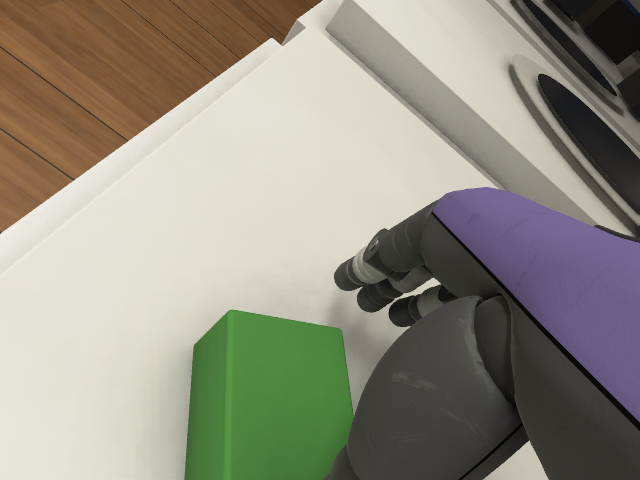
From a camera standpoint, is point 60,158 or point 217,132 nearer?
point 217,132

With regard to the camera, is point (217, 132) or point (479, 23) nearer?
point (217, 132)

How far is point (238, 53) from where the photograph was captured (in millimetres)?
1986

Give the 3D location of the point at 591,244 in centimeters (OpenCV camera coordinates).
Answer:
(4.7, 0.1, 7.3)

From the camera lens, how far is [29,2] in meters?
1.431

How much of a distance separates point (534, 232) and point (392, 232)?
73 mm

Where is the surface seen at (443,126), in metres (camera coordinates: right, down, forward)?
(0.164, -0.151, 0.571)

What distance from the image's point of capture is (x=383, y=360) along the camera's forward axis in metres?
0.091

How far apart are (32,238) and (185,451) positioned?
133 mm

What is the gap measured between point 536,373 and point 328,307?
0.165 meters

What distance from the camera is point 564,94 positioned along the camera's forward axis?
854 mm

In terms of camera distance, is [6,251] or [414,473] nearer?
[414,473]

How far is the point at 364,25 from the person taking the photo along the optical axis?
1.712 ft

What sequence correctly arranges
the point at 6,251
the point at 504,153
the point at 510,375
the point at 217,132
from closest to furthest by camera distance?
the point at 510,375 < the point at 6,251 < the point at 217,132 < the point at 504,153

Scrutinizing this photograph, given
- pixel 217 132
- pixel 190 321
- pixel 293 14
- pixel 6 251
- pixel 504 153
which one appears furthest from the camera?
pixel 293 14

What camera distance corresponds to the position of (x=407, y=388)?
0.268ft

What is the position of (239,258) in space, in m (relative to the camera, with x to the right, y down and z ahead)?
(-0.039, 0.009, 0.210)

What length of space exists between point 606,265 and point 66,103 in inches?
60.56

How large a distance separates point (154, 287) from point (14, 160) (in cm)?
121.0

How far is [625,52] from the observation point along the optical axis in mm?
2364

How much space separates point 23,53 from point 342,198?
1.481 m

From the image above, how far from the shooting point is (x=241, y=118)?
26.8 centimetres

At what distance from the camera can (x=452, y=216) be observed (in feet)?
0.369
